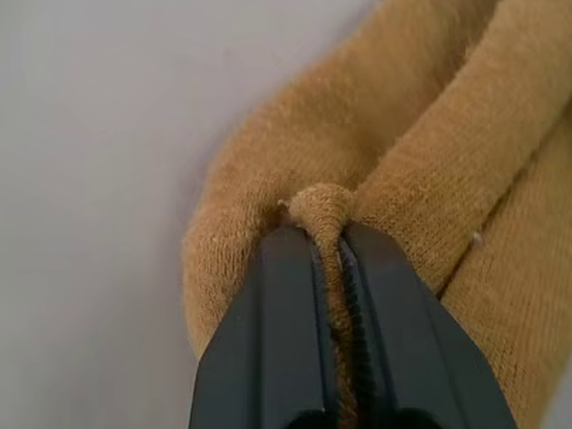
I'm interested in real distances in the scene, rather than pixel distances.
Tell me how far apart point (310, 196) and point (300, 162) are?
0.014 metres

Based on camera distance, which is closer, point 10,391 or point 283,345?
point 283,345

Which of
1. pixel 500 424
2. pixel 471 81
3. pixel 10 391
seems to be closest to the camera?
pixel 500 424

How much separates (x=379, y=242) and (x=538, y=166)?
0.176 ft

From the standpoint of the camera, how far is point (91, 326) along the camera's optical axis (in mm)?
99

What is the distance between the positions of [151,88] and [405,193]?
0.059 m

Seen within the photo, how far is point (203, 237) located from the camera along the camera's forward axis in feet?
0.321

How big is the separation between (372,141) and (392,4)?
4.0 centimetres

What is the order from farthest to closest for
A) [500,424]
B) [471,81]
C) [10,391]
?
[471,81]
[10,391]
[500,424]

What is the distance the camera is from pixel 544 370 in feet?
0.339

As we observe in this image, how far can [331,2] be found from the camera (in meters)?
0.146

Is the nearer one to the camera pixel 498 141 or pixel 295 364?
pixel 295 364

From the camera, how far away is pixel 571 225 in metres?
0.118

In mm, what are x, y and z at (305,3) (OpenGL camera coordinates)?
(5, 54, -143)

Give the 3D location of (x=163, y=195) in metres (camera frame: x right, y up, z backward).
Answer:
(-0.024, 0.004, -0.111)

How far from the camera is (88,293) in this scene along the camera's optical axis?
101 mm

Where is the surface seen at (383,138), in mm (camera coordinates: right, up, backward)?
(21, 16, -122)

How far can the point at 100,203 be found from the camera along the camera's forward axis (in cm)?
10.7

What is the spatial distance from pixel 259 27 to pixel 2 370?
3.65 inches

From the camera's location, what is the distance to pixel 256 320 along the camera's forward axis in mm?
70

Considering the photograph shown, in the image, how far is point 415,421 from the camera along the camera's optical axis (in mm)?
62

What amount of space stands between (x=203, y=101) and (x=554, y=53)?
76mm

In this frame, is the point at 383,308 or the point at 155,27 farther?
the point at 155,27
